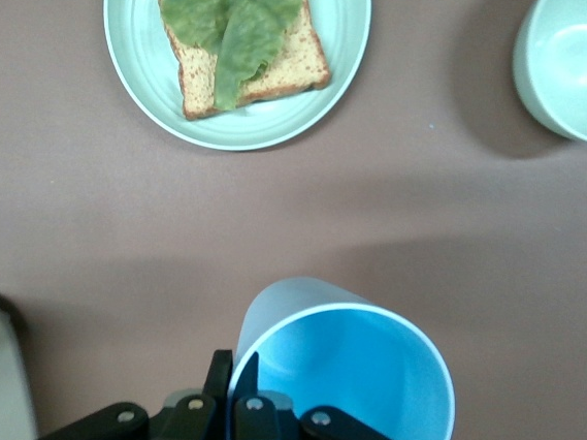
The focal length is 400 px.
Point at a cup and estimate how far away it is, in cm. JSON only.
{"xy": [331, 348], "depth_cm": 21.4}
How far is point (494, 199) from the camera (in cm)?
32.8
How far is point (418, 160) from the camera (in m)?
0.33
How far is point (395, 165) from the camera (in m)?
0.33
